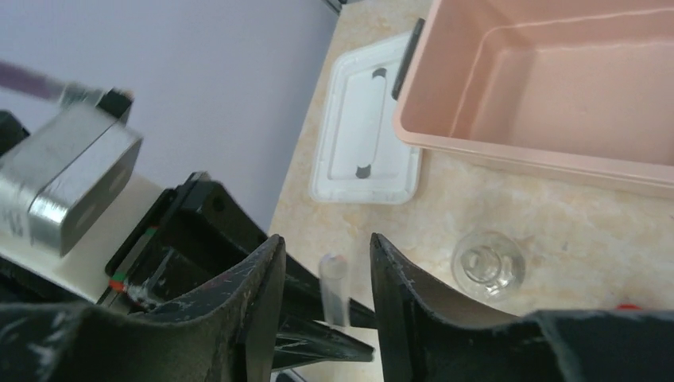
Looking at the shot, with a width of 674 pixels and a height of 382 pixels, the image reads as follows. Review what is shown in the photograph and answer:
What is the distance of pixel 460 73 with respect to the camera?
42.9 centimetres

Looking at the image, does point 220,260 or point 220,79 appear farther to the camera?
point 220,79

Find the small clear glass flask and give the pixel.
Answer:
[487,267]

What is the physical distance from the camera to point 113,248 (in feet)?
0.47

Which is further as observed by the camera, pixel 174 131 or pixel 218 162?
pixel 218 162

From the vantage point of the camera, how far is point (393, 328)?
9.5 cm

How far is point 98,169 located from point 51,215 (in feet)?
0.06

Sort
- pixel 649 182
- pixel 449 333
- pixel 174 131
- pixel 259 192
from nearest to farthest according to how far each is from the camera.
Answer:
pixel 449 333 < pixel 649 182 < pixel 174 131 < pixel 259 192

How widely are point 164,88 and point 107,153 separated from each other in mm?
525

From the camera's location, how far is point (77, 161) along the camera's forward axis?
113 millimetres

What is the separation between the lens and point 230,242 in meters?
0.17

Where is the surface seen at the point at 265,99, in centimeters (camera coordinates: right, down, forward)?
(-14.7, -19.4, 70.7)

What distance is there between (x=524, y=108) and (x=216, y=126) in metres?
0.51

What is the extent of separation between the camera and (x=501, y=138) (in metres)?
0.44

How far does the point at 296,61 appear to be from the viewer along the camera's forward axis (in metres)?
0.74

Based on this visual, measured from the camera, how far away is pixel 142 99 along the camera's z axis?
21.76 inches

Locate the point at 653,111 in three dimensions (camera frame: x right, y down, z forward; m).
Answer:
(0.321, -0.083, 0.345)

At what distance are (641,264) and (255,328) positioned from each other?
391 millimetres
